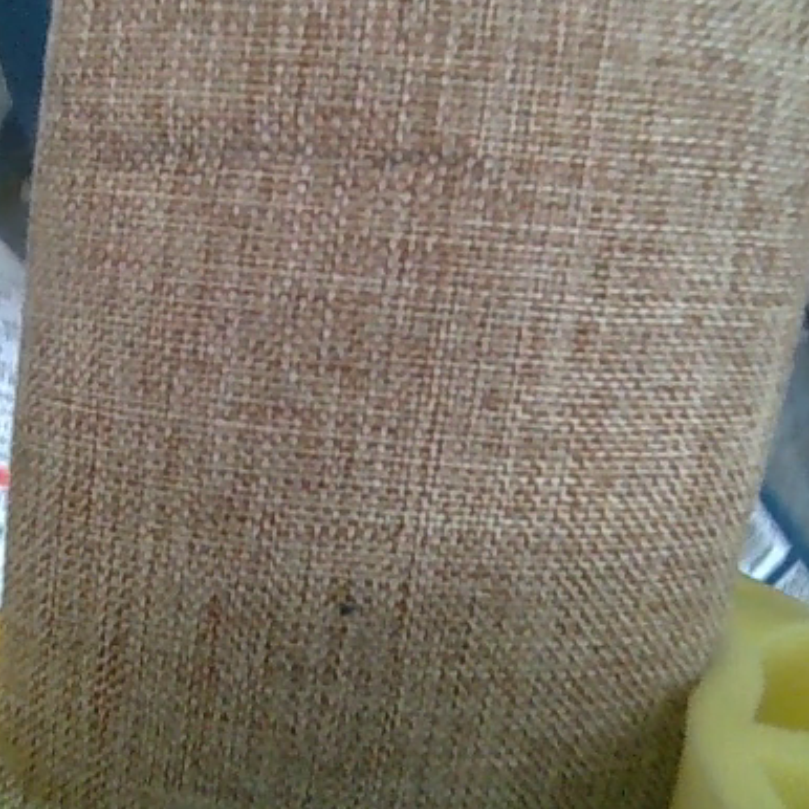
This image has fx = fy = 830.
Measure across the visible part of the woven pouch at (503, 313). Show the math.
Physical span ≈ 6.2 cm
Edge pixels: (30, 279), (795, 335)
Apparent span = √((795 - 30)² + (335 - 279)²) = 767 px
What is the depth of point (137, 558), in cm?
6.3
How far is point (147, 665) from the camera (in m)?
0.064
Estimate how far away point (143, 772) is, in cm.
6.4
